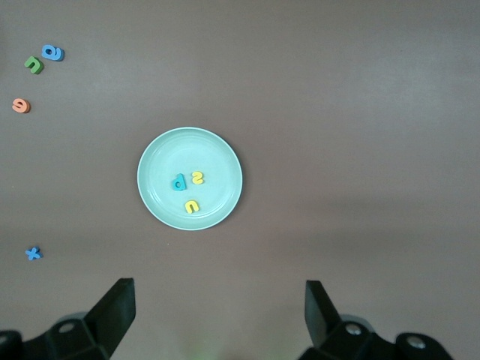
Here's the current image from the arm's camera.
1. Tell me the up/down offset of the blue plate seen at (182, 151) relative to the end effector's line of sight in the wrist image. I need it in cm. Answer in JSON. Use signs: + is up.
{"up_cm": 7.0}
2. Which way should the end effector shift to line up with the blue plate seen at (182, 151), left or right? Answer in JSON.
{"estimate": "left"}
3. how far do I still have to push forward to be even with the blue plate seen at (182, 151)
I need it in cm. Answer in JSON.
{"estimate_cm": 40.4}
